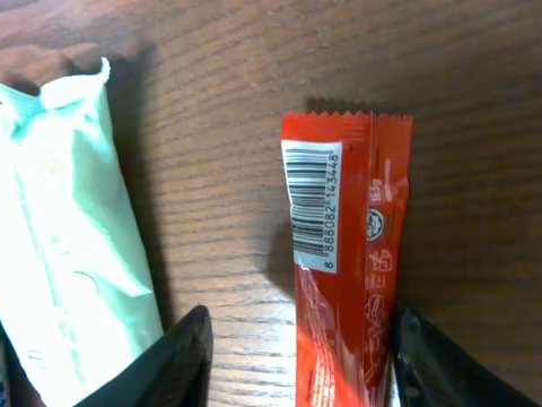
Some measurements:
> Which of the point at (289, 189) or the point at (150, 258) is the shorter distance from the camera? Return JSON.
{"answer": "point at (289, 189)"}
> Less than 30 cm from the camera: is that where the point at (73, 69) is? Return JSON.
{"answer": true}
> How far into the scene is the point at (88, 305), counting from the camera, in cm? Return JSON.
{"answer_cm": 11.8}
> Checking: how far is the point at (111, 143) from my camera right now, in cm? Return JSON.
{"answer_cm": 12.0}
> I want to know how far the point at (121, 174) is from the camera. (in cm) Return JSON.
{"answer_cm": 13.1}
